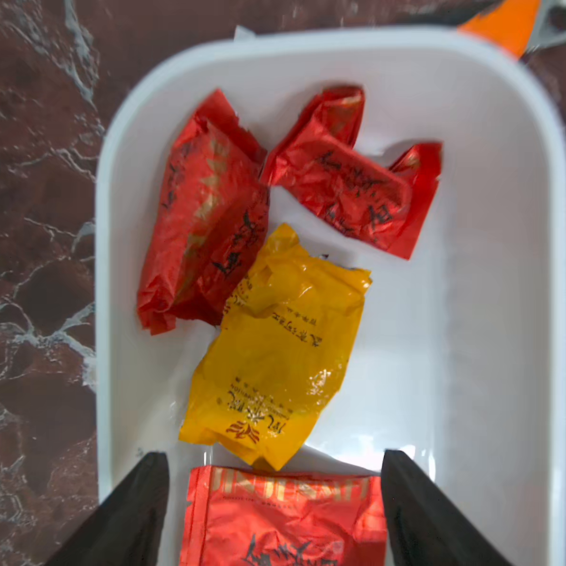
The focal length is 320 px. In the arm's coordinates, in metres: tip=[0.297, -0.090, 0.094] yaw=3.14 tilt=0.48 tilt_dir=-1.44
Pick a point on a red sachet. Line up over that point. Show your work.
Red sachet: pixel (212, 212)
Going straight down, the gripper lands at: (281, 404)
Gap right in the image ≈ -0.027 m
Gap up in the image ≈ 0.079 m
Image right, in the arm's axes = (cos(yaw), sin(yaw)) = (cos(3.14), sin(3.14)) = (-1.000, 0.002)
Image up, in the arm's axes = (-sin(yaw), cos(yaw)) = (-0.002, -1.000)
Move = gap right × image right + gap up × image up = -0.027 × (-1.000, 0.002) + 0.079 × (-0.002, -1.000) = (0.027, -0.079) m
Goal = tip + move = (0.297, -0.090) + (0.027, -0.079) = (0.324, -0.169) m
Length of the move = √(0.027² + (-0.079)²) = 0.083 m
Lined up already (within 0.02 m)? 0.083 ≥ 0.02, so no
